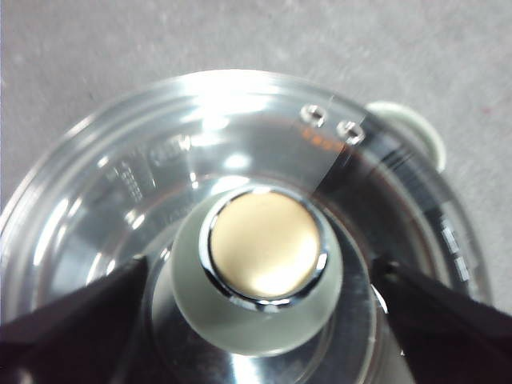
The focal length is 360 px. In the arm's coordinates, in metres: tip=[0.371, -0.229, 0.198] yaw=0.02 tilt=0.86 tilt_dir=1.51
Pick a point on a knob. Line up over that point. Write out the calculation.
Knob: pixel (264, 244)
Spot straight below the gripper: (261, 265)
Gap right in the picture ≈ 0.000 m
Gap up in the picture ≈ 0.005 m
Picture right, in the arm's axes = (cos(yaw), sin(yaw)) = (cos(0.02), sin(0.02)) = (1.000, 0.020)
Picture up, in the arm's axes = (-sin(yaw), cos(yaw)) = (-0.020, 1.000)
Move = gap right * picture right + gap up * picture up = 0.000 * (1.000, 0.020) + 0.005 * (-0.020, 1.000) = (0.000, 0.005) m
Goal = tip + move = (0.371, -0.229) + (0.000, 0.005) = (0.371, -0.224) m
Distance to move = sqrt(0.000^2 + 0.005^2) = 0.005 m
Already lined up (within 0.02 m)? 0.005 < 0.02, so yes
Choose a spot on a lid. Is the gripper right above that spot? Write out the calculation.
Lid: pixel (161, 153)
Spot straight below the gripper: (261, 265)
Gap right in the picture ≈ -0.054 m
Gap up in the picture ≈ 0.083 m
Picture right, in the arm's axes = (cos(yaw), sin(yaw)) = (cos(0.02), sin(0.02)) = (1.000, 0.020)
Picture up, in the arm's axes = (-sin(yaw), cos(yaw)) = (-0.020, 1.000)
Move = gap right * picture right + gap up * picture up = -0.054 * (1.000, 0.020) + 0.083 * (-0.020, 1.000) = (-0.056, 0.082) m
Goal = tip + move = (0.371, -0.229) + (-0.056, 0.082) = (0.315, -0.147) m
Distance to move = sqrt((-0.056)^2 + 0.082^2) = 0.099 m
Lined up (within 0.02 m)? 0.099 >= 0.02, so no
